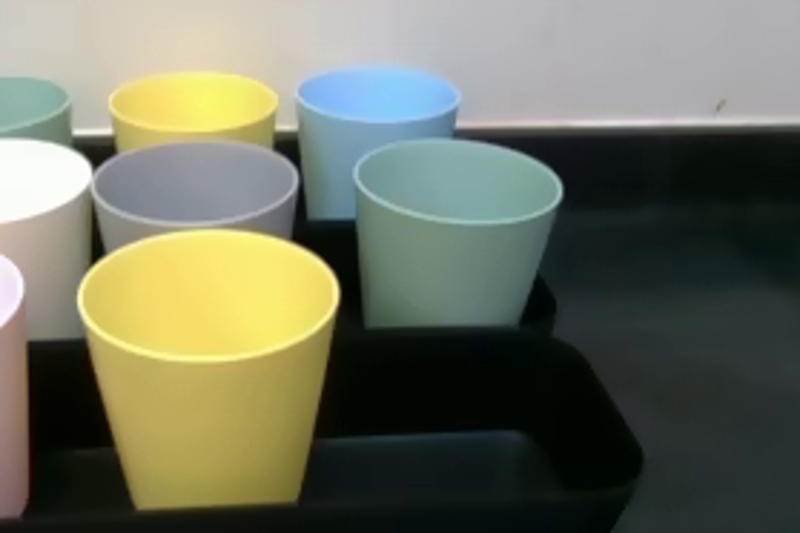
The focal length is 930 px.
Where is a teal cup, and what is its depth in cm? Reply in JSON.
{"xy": [460, 199], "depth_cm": 36.1}
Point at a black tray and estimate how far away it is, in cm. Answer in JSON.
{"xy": [480, 454], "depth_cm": 33.6}
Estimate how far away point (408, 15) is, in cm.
44.9
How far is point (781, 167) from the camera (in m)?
0.506
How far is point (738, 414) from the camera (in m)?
0.363
